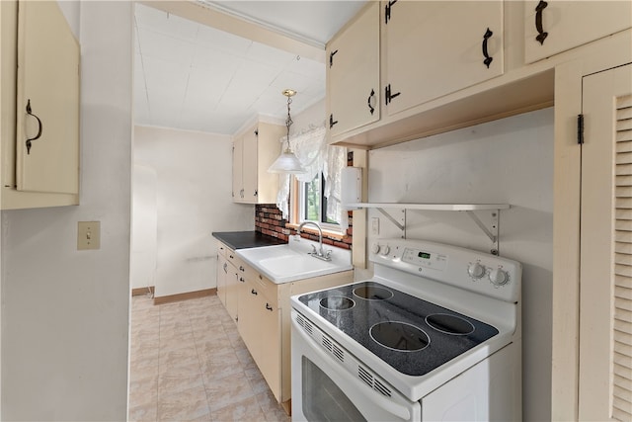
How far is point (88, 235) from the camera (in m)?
1.152
